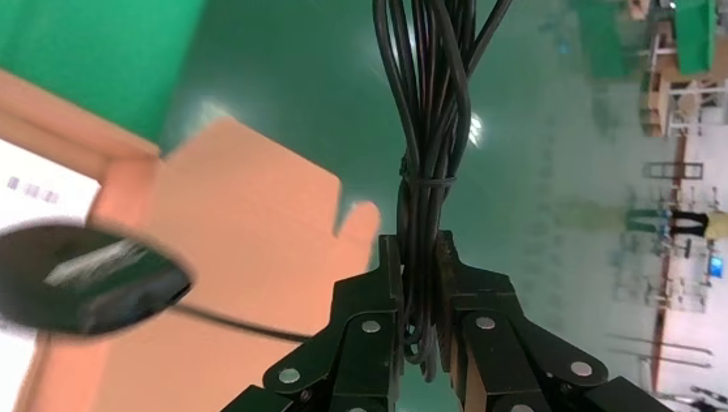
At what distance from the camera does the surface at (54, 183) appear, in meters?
0.374 m
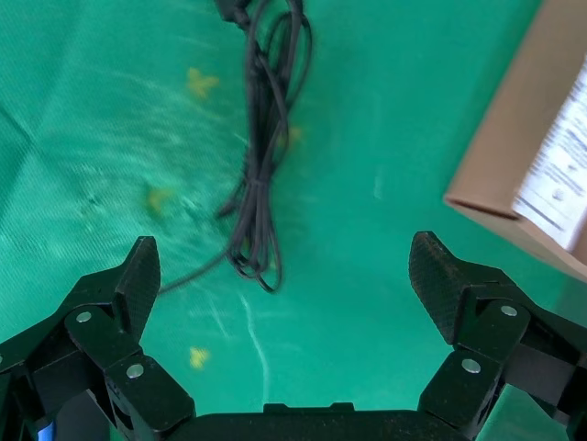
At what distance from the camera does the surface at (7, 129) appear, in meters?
0.156 m
